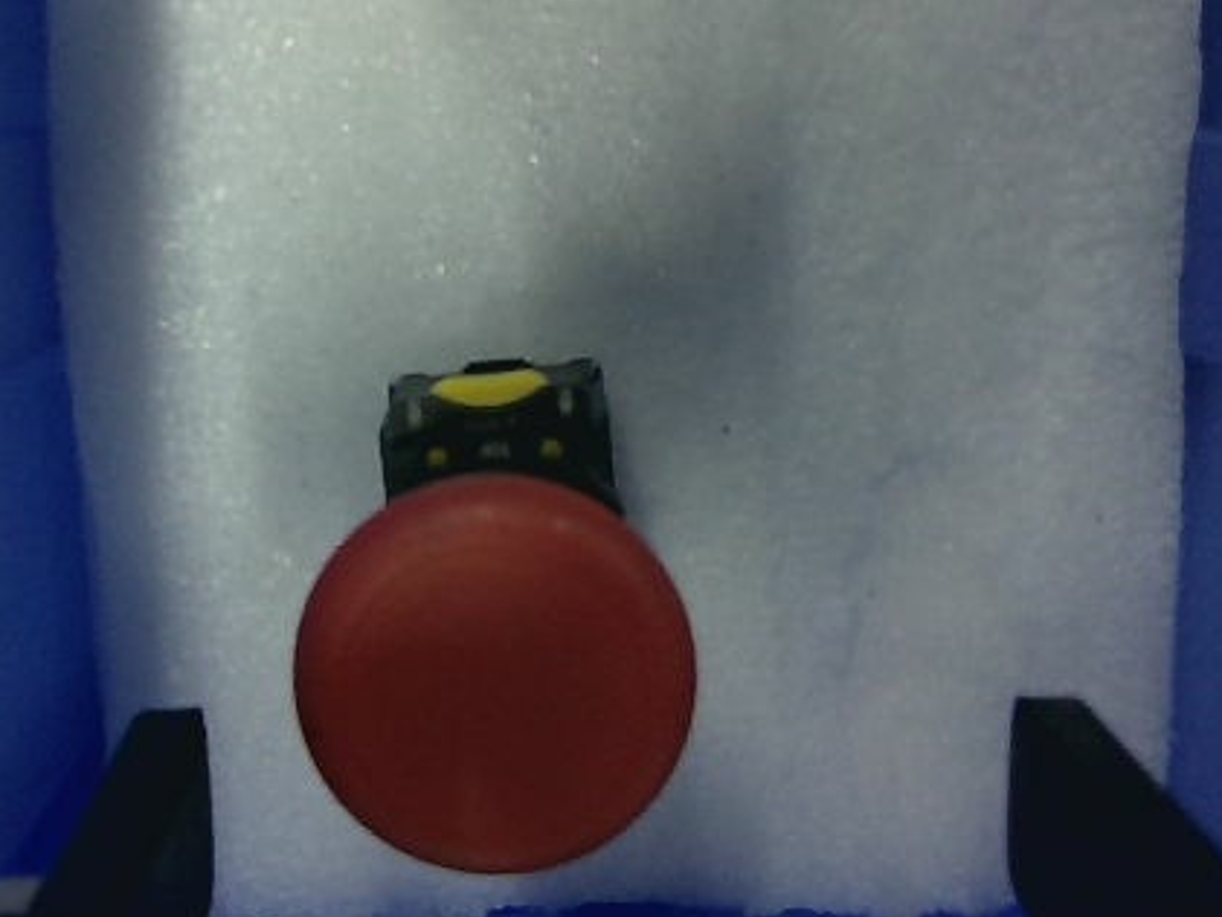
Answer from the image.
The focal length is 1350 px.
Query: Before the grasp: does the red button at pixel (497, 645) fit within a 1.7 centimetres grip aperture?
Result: No
